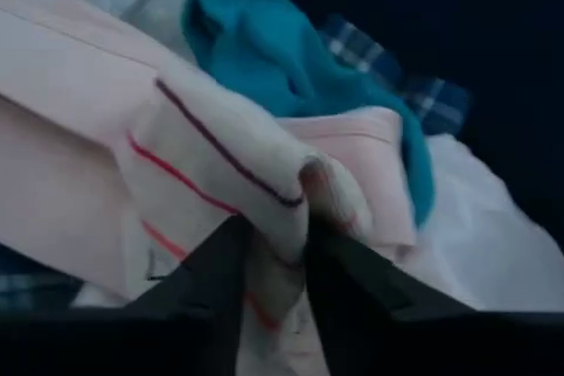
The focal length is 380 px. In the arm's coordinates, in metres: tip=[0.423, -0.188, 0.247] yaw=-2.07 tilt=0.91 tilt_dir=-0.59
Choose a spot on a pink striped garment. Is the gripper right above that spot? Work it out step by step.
Pink striped garment: pixel (201, 154)
Going straight down, the gripper lands at: (273, 230)
Gap right in the image ≈ -0.022 m
Gap up in the image ≈ 0.014 m
Image right, in the arm's axes = (cos(yaw), sin(yaw)) = (cos(-2.07), sin(-2.07)) = (-0.479, -0.878)
Image up, in the arm's axes = (-sin(yaw), cos(yaw)) = (0.878, -0.479)
Move = gap right · image right + gap up · image up = -0.022 · (-0.479, -0.878) + 0.014 · (0.878, -0.479) = (0.023, 0.013) m
Goal = tip + move = (0.423, -0.188) + (0.023, 0.013) = (0.446, -0.175) m
Distance to move = √(0.023² + 0.013²) = 0.026 m
Lined up (within 0.02 m)? 0.026 ≥ 0.02, so no
